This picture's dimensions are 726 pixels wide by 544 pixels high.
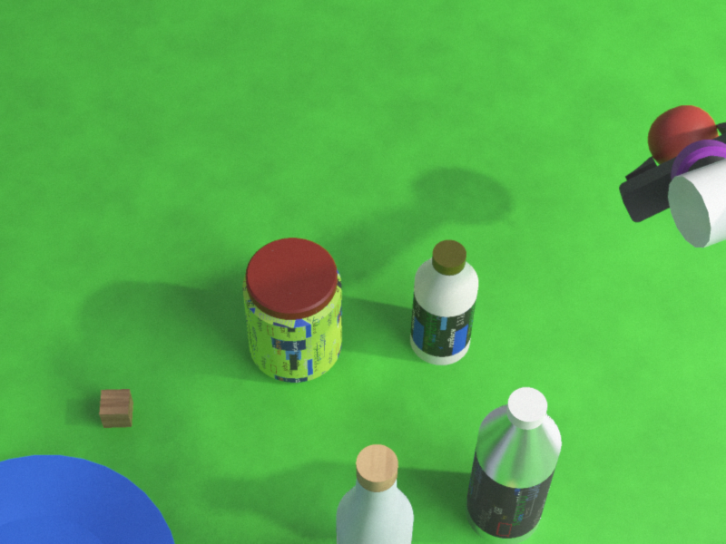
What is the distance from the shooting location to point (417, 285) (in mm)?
1201

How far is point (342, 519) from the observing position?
1022mm

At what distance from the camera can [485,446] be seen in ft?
3.50

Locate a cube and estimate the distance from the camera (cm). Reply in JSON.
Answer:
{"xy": [116, 408], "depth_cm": 121.4}

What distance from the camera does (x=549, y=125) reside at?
1447 millimetres

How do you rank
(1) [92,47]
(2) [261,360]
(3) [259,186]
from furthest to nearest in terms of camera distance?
(1) [92,47], (3) [259,186], (2) [261,360]

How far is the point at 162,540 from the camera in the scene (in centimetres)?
115.4

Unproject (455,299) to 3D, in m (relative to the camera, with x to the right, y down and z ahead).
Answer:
(0.082, 0.025, 1.189)

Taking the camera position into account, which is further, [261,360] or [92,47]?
[92,47]

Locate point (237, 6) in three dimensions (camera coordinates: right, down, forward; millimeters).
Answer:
(-146, -307, 1544)

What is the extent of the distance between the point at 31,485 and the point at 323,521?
262mm

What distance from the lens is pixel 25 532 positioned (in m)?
1.17

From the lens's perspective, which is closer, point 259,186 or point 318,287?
point 318,287

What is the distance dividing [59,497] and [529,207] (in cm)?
55.4

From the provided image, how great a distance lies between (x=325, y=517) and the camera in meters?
1.18

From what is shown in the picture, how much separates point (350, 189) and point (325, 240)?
7.1cm

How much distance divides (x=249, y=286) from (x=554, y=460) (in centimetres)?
30.9

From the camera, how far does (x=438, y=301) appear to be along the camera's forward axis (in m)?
1.19
